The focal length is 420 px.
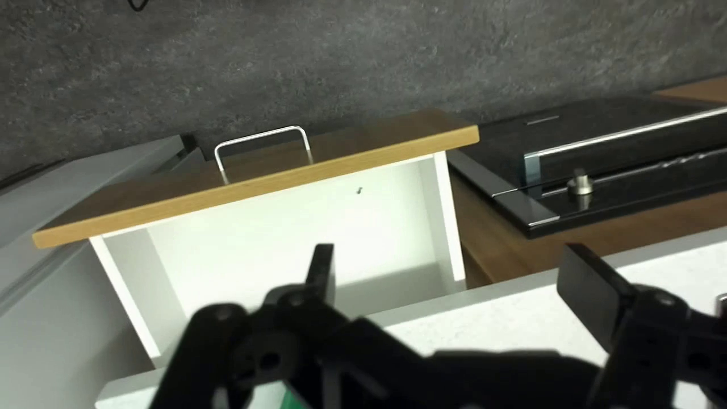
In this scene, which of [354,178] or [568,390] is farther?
[354,178]

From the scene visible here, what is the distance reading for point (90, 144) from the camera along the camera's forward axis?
116.9 cm

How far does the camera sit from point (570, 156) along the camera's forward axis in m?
0.727

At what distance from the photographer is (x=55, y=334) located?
1.620ft

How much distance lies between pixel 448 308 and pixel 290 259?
0.235 metres

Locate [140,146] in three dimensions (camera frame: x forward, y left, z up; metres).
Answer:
(1.056, 0.570, 0.150)

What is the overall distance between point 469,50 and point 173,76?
84.4 cm

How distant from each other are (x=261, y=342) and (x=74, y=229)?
0.390m

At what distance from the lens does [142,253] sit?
0.511 metres

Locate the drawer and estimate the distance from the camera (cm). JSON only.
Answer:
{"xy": [272, 237], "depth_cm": 56.5}

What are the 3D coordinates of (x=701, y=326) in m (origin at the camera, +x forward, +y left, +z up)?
(0.111, -0.090, -0.032)

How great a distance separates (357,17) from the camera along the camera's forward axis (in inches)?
45.98

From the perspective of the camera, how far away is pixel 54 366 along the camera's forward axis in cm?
48.0

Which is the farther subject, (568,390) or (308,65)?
(308,65)

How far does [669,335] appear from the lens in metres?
0.093

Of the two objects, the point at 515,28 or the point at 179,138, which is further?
the point at 515,28

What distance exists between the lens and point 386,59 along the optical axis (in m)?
1.216

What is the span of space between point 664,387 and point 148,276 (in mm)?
545
